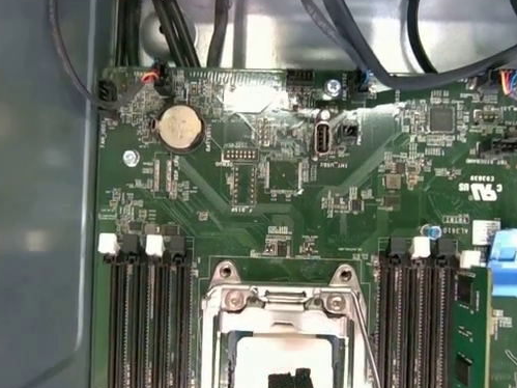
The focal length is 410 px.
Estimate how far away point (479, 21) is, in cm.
20.8
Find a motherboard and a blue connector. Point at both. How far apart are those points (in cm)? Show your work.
Motherboard: at (321, 222), depth ≈ 19.3 cm
Blue connector: at (510, 249), depth ≈ 18.6 cm
Difference in the image plane ≈ 8.6 cm
Depth difference = 19.3 - 18.6 = 0.7 cm
Total distance = √(difference in the image plane² + depth difference²) = √(8.6² + 0.7²) = 8.6 cm
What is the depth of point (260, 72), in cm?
19.4
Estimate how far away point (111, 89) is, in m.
0.19
